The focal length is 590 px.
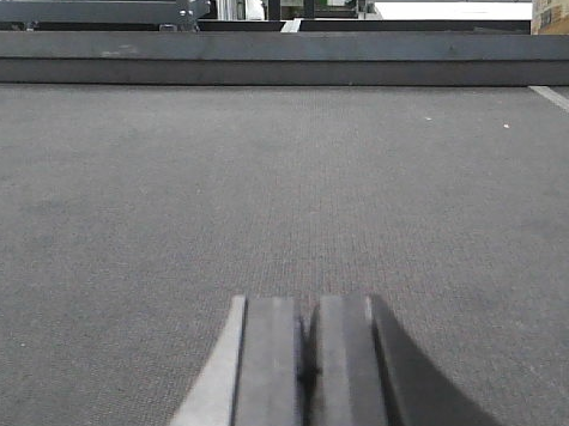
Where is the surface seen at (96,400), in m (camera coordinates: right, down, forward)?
(-0.095, 0.095, 0.312)

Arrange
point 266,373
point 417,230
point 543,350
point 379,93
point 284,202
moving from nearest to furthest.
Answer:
point 266,373 → point 543,350 → point 417,230 → point 284,202 → point 379,93

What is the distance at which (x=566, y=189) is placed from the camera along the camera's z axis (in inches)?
21.30

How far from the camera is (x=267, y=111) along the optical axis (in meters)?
0.799

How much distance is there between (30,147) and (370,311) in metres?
0.651

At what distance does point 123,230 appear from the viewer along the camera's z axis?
1.597 feet

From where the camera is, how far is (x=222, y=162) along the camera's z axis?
631mm

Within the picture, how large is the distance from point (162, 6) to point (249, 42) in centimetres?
78.6

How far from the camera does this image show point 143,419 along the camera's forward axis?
0.300 meters

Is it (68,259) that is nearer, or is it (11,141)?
(68,259)

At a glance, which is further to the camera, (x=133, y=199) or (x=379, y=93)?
(x=379, y=93)

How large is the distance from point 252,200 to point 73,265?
16.5cm

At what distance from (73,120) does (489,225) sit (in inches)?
21.31

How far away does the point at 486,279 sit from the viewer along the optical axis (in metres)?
0.407

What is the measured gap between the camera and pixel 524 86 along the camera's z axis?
2.904ft

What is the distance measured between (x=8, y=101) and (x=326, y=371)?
877 millimetres

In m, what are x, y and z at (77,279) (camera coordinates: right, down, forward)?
(-0.143, 0.045, 0.419)

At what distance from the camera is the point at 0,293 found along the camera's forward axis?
40.5 cm

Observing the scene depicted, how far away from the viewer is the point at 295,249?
1.481 ft

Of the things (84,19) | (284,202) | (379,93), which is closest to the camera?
(284,202)

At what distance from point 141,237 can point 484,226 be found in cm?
27.5

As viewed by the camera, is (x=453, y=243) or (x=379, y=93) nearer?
(x=453, y=243)

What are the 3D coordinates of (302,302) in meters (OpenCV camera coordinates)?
(0.012, 0.058, 0.390)
